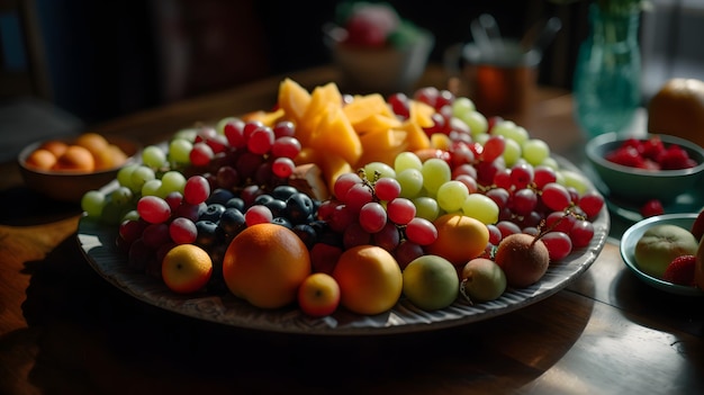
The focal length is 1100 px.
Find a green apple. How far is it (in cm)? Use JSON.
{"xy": [662, 248], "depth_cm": 97.1}
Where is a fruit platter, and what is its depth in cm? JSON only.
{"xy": [348, 218], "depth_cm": 93.4}
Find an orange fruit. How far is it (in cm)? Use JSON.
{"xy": [265, 266], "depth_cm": 87.6}
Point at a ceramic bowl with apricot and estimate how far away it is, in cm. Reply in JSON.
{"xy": [74, 164], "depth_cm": 116.3}
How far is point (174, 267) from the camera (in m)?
0.899
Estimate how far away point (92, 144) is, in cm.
120.1
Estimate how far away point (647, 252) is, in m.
0.977
